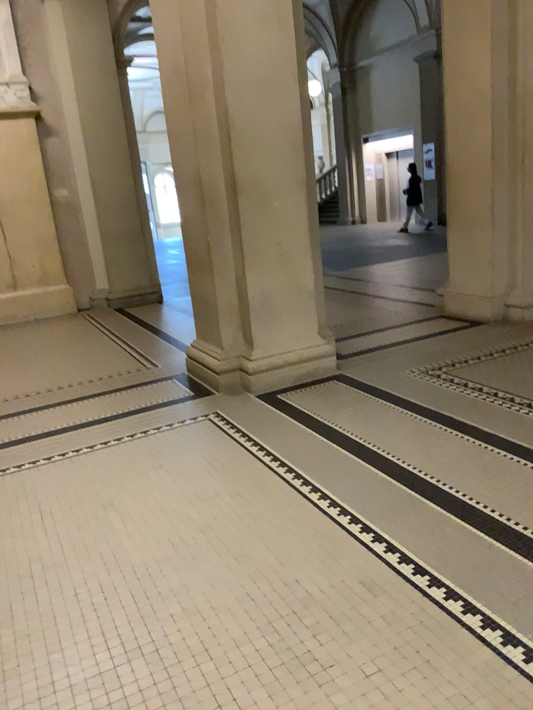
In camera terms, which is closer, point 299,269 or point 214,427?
point 214,427

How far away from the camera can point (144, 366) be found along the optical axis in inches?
196

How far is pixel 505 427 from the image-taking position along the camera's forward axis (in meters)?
3.17

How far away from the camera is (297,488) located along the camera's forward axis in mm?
2752

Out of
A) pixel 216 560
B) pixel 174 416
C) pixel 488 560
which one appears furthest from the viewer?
pixel 174 416

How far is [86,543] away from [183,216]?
2.53 metres

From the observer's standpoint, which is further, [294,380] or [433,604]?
[294,380]

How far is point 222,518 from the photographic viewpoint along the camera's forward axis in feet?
8.41

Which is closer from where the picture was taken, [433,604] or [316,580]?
[433,604]

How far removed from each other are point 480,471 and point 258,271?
2.05 m

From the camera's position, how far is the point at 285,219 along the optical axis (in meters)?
4.12

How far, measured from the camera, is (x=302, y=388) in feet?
13.5

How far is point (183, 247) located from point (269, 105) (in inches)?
46.4

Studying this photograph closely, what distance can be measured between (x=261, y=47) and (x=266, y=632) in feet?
11.2

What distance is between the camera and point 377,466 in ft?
9.45

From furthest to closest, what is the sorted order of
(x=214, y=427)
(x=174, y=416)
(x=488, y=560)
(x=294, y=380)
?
(x=294, y=380), (x=174, y=416), (x=214, y=427), (x=488, y=560)

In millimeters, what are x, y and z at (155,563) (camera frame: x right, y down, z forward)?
(-434, 814, 2299)

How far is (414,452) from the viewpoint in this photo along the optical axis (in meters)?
2.98

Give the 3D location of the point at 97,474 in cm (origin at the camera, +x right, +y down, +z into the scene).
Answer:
(-89, 64, 312)

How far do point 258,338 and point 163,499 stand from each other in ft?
5.54

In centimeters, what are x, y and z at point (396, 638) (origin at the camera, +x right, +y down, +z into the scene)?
(39, 86, 180)

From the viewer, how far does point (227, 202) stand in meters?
3.96

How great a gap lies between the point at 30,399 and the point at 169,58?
2.62 meters
